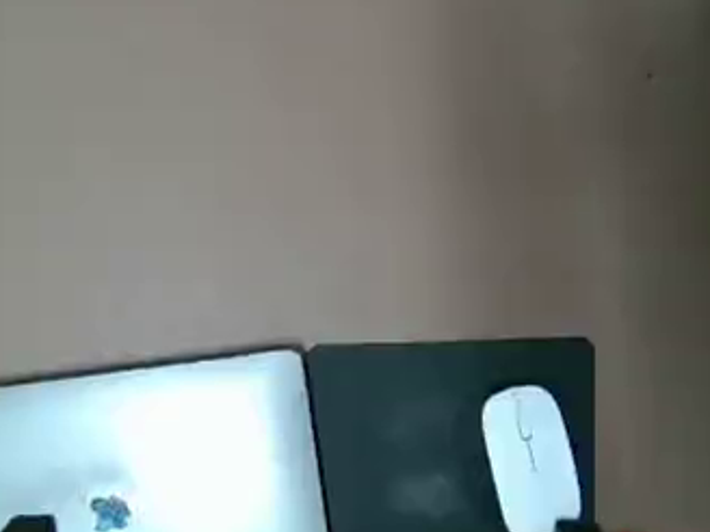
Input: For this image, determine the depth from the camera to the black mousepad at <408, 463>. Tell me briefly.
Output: I'd say 61.5 centimetres.
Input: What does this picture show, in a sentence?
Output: It shows a silver laptop next to a white mouse on a dark mouse pad, all on a brownish surface.
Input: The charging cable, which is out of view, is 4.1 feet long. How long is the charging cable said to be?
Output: 4.1 feet
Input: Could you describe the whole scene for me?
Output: A closed silver laptop with a small bluish mark or sticker on it lies on a plain brownish surface. Beside it is a dark mouse pad with a white computer mouse on top. Small dark shapes poke in at the bottom edge, and most of the surface is bare.
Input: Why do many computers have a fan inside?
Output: The fan moves air through the computer to keep its parts from overheating.
